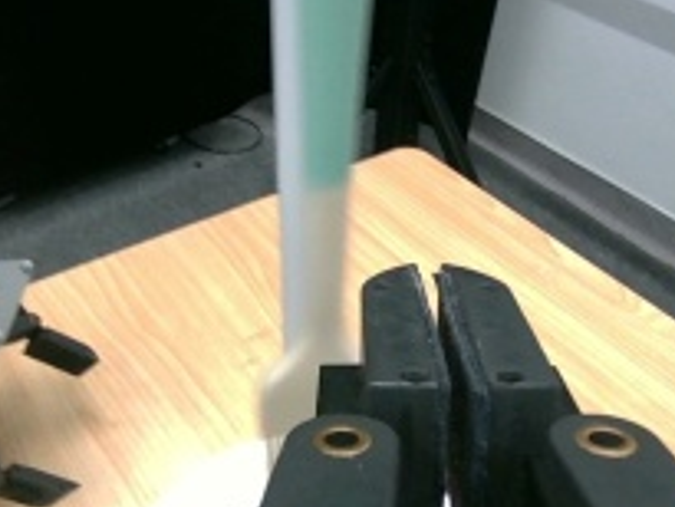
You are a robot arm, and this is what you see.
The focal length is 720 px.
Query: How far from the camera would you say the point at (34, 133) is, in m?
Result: 1.55 meters.
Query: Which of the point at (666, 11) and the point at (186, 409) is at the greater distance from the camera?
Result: The point at (666, 11).
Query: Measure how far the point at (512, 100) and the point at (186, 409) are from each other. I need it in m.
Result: 1.52 meters.
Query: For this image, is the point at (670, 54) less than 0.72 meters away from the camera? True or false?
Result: False.
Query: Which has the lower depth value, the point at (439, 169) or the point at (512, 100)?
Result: The point at (439, 169).
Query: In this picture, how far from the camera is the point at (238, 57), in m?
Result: 1.77 meters.
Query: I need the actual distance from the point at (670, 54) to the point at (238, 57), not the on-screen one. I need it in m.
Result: 0.98 meters.
